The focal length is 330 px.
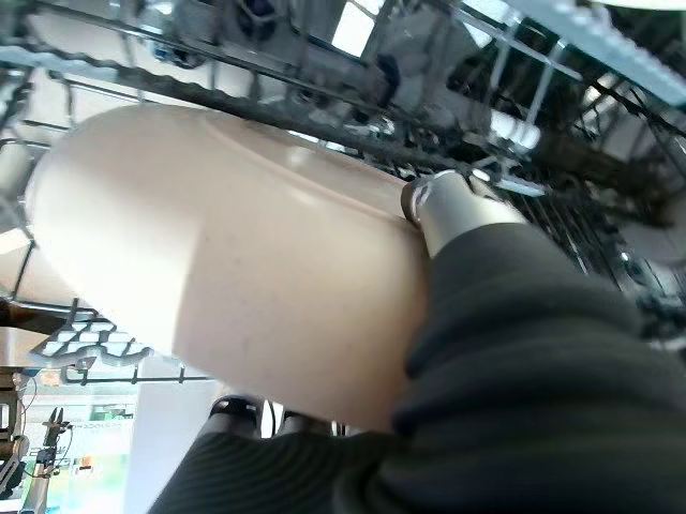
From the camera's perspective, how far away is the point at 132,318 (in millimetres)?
84

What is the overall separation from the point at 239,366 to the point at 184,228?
1.43 inches

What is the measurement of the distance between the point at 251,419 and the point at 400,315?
0.05m

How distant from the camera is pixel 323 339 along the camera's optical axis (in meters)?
0.08

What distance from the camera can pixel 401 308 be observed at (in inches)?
3.14

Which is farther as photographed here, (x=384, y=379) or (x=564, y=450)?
(x=384, y=379)

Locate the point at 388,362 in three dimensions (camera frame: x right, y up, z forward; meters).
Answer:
(0.013, -0.025, 0.078)

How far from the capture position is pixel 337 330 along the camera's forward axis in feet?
0.25

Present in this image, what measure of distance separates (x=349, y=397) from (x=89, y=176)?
0.09m

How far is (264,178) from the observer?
0.09 metres

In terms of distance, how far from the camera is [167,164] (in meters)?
0.09

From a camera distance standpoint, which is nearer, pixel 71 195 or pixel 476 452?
pixel 476 452

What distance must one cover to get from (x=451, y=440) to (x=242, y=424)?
0.204 feet

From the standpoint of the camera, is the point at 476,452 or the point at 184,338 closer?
the point at 476,452

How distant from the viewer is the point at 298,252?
0.08 meters

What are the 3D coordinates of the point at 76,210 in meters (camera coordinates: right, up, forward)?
(-0.066, 0.013, 0.084)

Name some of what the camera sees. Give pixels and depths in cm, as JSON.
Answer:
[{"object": "cream plate", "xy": [215, 236], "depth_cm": 8.0}]

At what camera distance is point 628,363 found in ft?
0.14
